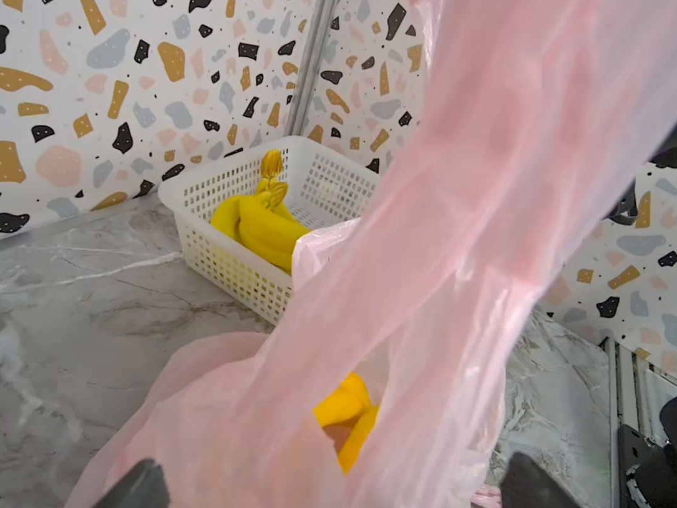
in the picture how much farther away the spot at (636, 283) is than the spot at (266, 304)
Answer in cm. No need to be exact. -> 23cm
Using depth, how far is the white basket at (243, 271) from the spot at (636, 283)? Answer in cm. No need to be exact. -> 67cm
I'd like the distance from the camera to the white basket at (243, 271). Answer in cm. No need to be exact. -> 48cm
Depth ordering question: the spot at (233, 34) in front of the spot at (115, 31) relative to the camera? True or false? -> False
